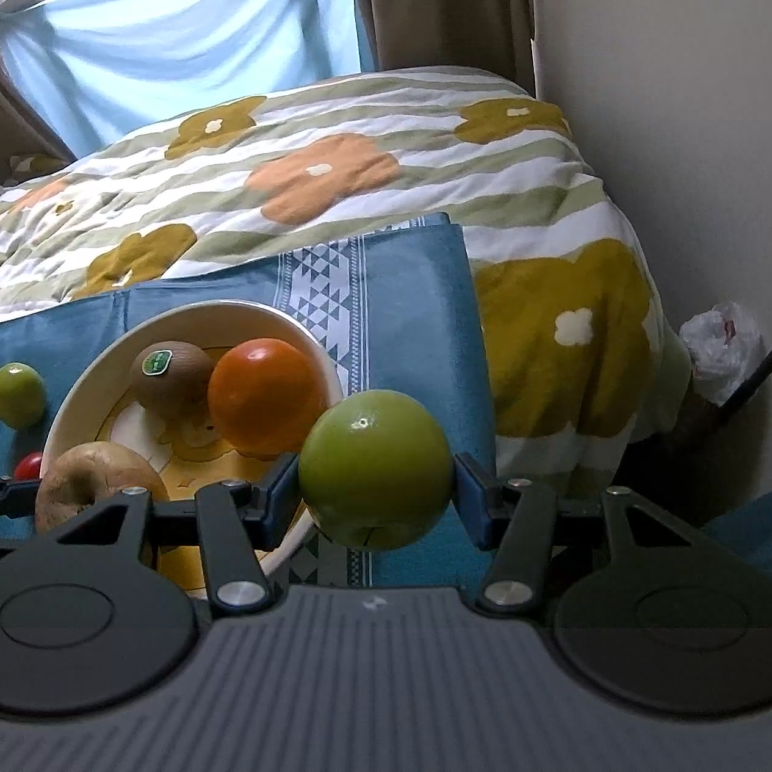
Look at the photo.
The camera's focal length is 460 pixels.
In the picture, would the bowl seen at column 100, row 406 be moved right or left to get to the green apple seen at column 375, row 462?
right
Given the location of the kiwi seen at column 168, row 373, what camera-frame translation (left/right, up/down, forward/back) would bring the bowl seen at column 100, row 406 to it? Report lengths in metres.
right 0.069; up 0.025; back 0.028
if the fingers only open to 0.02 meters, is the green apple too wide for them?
yes
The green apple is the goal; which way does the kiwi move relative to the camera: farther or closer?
closer
